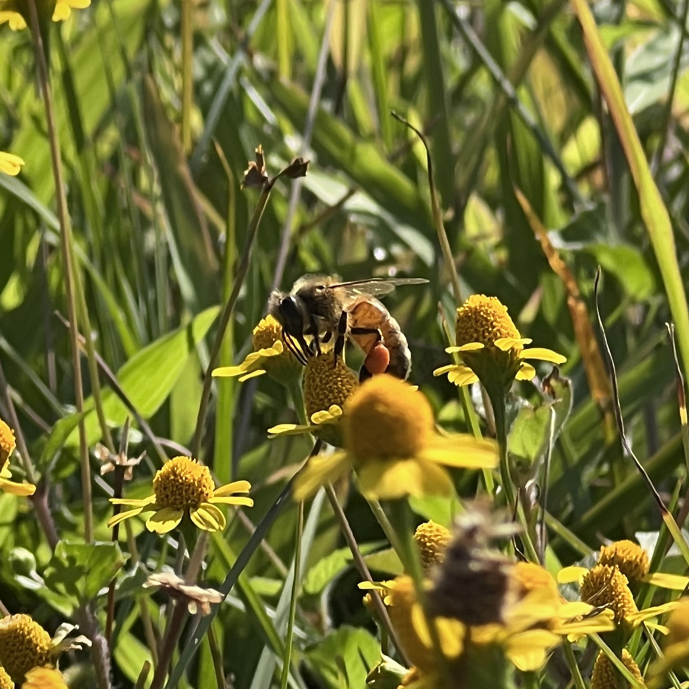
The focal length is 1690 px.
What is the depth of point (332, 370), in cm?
15.0
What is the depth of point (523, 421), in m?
0.149
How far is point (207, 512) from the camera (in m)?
0.143
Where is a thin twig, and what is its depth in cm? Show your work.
Pixel: (364, 570)
Edges: (327, 484), (408, 666)
Size in the image = √((408 − 327)² + (666 − 484)²) = 199 px
Real size ≈ 1.7 cm
Distance = focal length × real size ÷ size in the image = 1690 × 1.7 ÷ 199 = 14.4 cm
